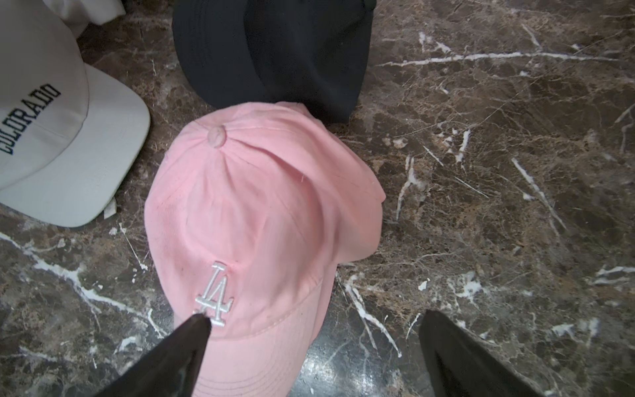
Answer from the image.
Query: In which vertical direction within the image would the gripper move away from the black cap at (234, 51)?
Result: down
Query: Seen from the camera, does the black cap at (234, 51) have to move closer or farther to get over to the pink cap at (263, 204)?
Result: closer
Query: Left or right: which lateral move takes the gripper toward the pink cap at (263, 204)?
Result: left
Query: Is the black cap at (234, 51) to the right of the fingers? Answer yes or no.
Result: no
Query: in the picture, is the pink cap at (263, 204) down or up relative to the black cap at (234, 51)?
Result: down
